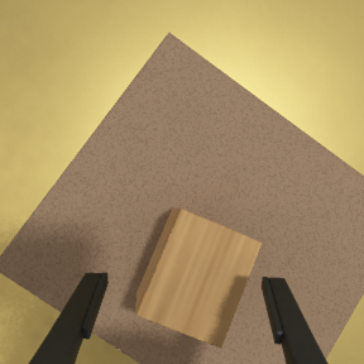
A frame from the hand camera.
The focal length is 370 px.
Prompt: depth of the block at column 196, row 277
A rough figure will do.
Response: 17 cm.

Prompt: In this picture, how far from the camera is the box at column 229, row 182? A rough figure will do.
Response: 22 cm.

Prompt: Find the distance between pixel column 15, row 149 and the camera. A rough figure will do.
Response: 24 cm.

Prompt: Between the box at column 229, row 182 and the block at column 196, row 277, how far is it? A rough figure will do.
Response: 7 cm.

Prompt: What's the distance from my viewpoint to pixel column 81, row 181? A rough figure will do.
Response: 21 cm.

